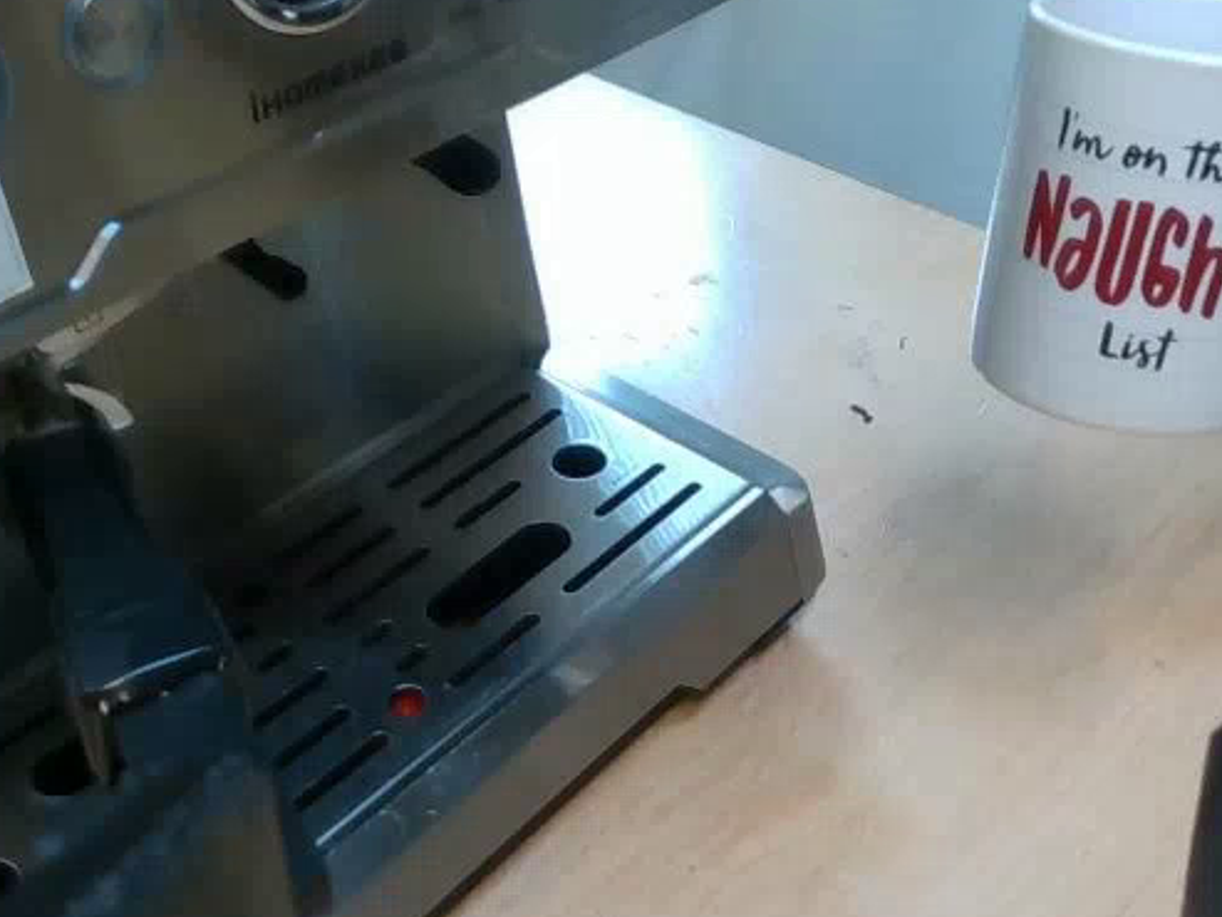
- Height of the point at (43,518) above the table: 200 mm
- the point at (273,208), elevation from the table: 230 mm
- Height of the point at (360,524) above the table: 56 mm
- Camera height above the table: 379 mm
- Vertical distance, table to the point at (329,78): 250 mm
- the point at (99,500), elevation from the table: 200 mm
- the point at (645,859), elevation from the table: 0 mm
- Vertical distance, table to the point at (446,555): 56 mm
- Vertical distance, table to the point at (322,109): 245 mm
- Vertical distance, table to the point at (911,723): 0 mm
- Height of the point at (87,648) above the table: 200 mm
